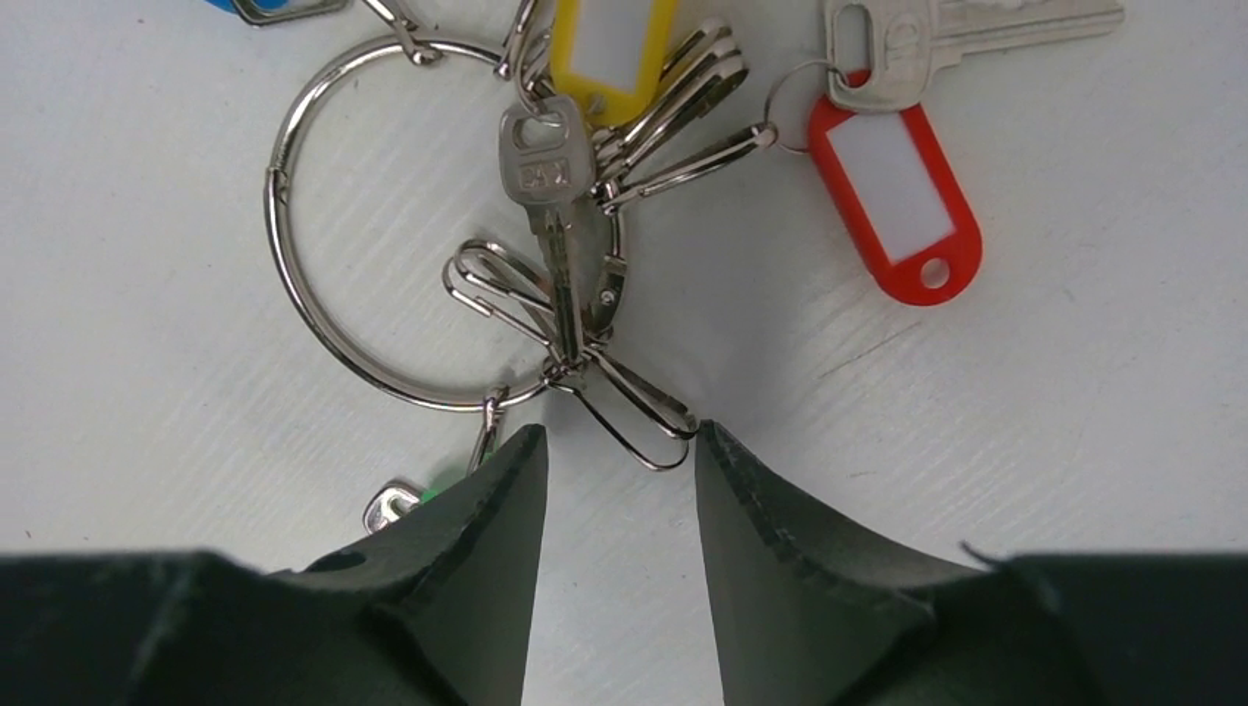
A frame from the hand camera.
Question: how big is the red-tagged key at 877,153 lengthwise
(in centimeters)
Answer: 4.2

Question: how far the plain silver key at 924,30 from the yellow tag at 612,33
(in centimeters)
Answer: 5.8

